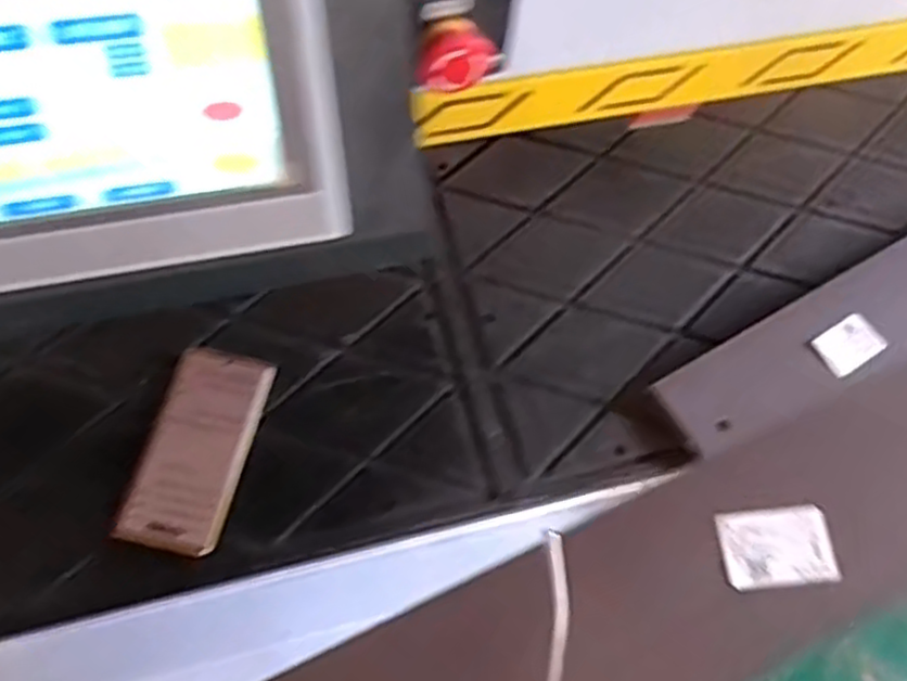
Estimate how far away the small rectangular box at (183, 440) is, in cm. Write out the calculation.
Edges: (226, 353), (159, 549)
Real size ≈ 16.6 cm
Size in pixels = √((226 - 159)² + (549 - 353)²) = 207 px
Focal length ≈ 790 px
Distance = focal length × real size / size in pixels = 790 × 16.6 / 207 = 63.4 cm
